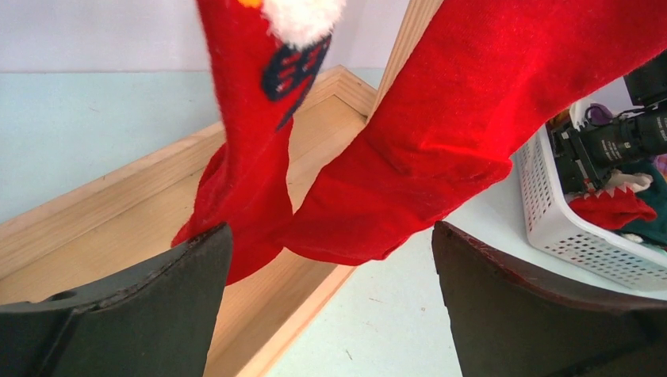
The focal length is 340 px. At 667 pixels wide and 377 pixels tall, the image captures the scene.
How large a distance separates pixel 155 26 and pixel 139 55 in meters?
0.050

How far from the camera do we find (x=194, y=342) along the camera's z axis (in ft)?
0.360

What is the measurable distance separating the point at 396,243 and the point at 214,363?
20.5 cm

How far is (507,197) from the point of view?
549 millimetres

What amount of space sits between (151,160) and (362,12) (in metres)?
0.431

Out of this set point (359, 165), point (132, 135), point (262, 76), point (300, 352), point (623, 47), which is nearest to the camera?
point (262, 76)

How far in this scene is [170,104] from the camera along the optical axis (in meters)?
0.477

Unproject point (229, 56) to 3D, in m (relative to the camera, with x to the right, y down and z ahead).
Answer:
(-0.019, -0.024, 0.061)

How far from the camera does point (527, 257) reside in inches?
18.87

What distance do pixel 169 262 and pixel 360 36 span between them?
61.1 cm

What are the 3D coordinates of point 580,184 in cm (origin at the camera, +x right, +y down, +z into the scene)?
(34.4, -0.6, 46.9)

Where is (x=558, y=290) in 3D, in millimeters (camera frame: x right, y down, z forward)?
(49, 22, 74)

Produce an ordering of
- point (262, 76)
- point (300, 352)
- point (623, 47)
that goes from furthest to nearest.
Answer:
point (300, 352), point (623, 47), point (262, 76)

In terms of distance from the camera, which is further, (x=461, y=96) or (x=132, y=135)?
(x=132, y=135)

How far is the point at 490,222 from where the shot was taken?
0.503m

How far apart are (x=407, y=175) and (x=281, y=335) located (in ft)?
0.666

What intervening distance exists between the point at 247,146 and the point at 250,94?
1.9 cm

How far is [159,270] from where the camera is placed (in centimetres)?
9.3

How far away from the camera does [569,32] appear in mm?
98

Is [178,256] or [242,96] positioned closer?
[242,96]

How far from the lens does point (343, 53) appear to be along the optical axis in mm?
634

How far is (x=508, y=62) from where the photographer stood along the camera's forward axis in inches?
3.91

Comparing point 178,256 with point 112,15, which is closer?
point 178,256
